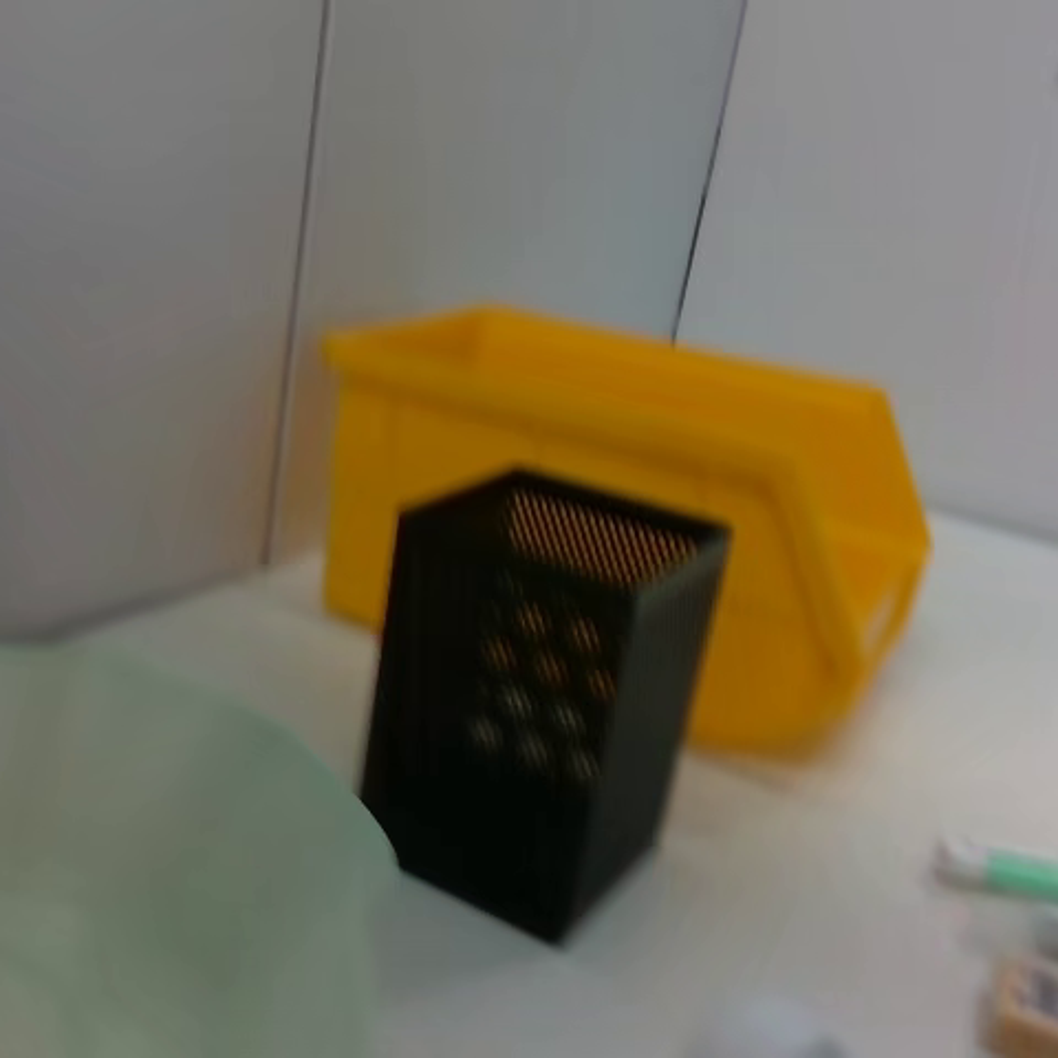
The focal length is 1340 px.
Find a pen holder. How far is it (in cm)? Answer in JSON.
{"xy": [547, 693], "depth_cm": 34.7}
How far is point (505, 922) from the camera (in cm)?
37.0
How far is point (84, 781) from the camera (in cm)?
36.2
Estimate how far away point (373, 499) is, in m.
0.523
